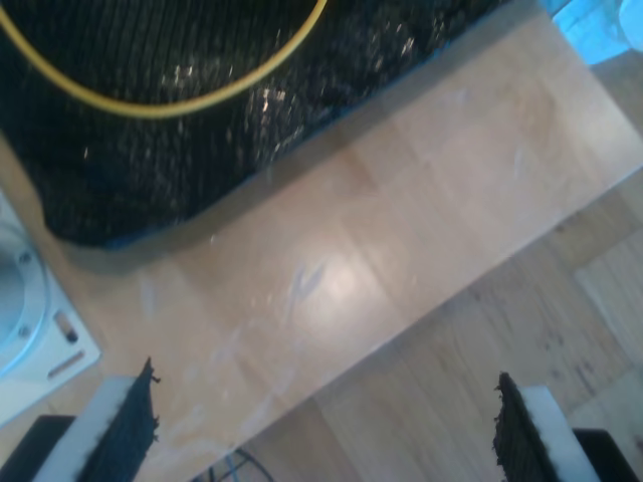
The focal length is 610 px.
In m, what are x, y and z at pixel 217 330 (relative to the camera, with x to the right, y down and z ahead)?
(-0.088, 0.073, 0.483)

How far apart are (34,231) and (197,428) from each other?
0.20 m

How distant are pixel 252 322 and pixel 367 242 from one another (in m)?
0.11

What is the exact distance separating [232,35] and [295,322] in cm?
22.3

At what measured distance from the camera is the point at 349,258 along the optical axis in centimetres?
50.2

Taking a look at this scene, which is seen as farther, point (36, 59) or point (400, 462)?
point (400, 462)

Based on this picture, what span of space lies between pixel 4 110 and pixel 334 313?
0.956ft

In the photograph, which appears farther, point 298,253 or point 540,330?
point 540,330

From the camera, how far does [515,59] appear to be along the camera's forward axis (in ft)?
1.77

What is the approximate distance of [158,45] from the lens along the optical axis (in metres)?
0.44

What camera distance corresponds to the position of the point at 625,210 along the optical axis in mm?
1403

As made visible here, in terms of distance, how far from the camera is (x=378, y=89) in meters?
0.45

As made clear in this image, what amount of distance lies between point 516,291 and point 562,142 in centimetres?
87.0

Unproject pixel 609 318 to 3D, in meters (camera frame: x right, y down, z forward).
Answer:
(0.618, 0.176, 1.359)

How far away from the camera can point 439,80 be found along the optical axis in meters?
0.53

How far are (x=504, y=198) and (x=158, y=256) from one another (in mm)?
292

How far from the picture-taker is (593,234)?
139.0 cm

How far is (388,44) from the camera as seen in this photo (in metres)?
0.45

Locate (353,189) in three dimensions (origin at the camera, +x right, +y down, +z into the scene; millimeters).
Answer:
(20, -42, 512)

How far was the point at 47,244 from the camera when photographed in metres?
0.49

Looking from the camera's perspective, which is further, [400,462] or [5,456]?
[400,462]
